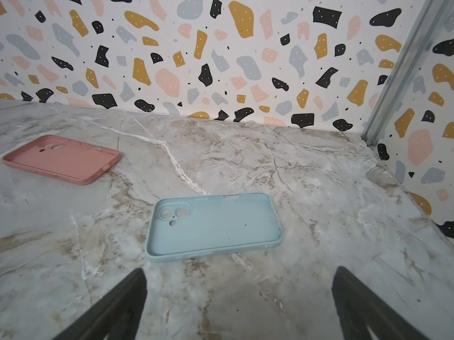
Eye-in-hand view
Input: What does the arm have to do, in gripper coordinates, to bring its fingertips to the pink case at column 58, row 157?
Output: Left 0.285 m / down 0.034 m / forward 0.218 m
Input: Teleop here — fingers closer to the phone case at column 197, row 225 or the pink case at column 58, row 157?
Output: The phone case
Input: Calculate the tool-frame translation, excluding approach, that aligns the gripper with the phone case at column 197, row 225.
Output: Left 0.048 m / down 0.070 m
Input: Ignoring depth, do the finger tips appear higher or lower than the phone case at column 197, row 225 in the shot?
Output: Lower
